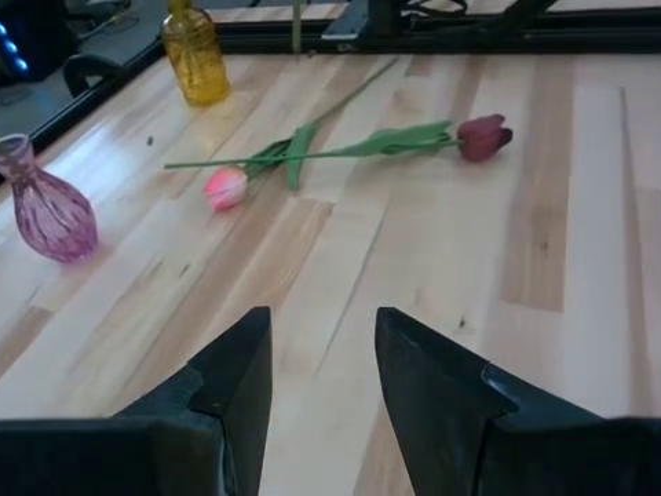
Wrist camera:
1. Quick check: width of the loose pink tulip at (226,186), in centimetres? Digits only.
4.2
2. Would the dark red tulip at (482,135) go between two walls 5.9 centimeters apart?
Yep.
